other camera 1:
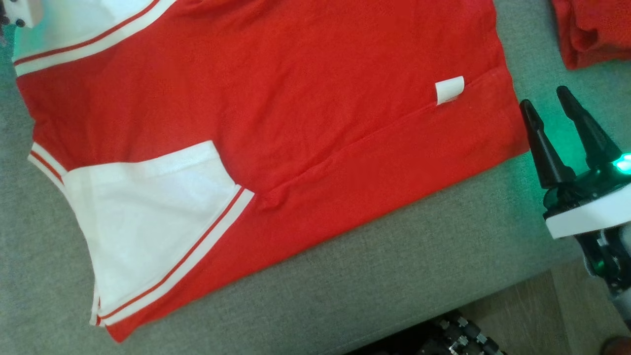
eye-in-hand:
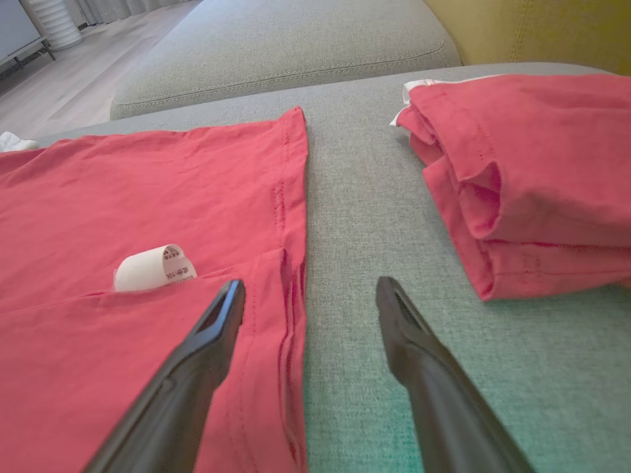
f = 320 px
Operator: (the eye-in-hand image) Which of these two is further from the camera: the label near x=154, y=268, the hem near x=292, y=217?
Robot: The hem.
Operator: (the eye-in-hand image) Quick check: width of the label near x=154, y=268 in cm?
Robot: ~1.7 centimetres.
